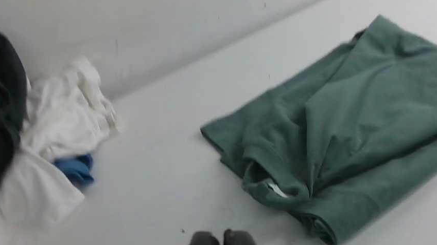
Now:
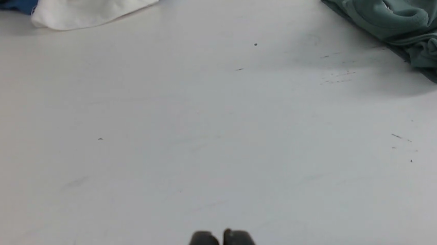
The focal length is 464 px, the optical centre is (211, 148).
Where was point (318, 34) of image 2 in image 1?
[229, 205]
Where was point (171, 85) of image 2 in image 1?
out of view
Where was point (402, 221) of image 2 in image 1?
out of view
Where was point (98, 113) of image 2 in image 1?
out of view
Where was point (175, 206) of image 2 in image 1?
out of view
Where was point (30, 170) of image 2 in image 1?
out of view
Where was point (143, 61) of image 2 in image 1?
out of view
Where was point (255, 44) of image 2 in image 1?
[181, 232]
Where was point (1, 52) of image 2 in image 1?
out of view
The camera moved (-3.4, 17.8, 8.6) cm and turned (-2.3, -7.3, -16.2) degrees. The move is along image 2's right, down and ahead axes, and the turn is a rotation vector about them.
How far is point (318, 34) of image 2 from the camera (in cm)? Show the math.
In image 1: (229, 205)
Lens distortion: small
Corrected for the turn = (229, 205) rotated by (2.3, 7.3, 16.2) degrees = (274, 198)
Parallax in y = 198 - 34 = 164 px
Pixels from centre = 198 - 148 = 50 px
Depth = (focal length * move down - pixels from centre * move ahead) / parallax = (464 * 17.8 - 50 * 8.6) / 164 = (8259.2 - 430) / 164 = 7829.2 / 164 = 47.7 cm
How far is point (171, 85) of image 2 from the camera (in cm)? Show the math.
In image 1: out of view, so can't triangulate
Depth ≈ 42.2 cm
